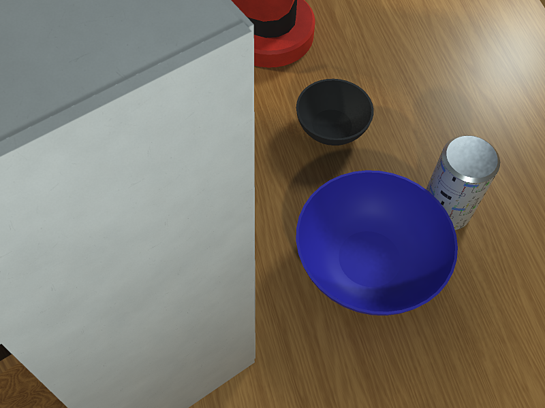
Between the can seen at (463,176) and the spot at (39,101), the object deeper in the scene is the can seen at (463,176).
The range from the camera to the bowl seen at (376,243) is 33 inches.
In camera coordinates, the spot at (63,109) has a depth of 11 inches.
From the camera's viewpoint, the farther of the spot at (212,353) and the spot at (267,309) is the spot at (267,309).
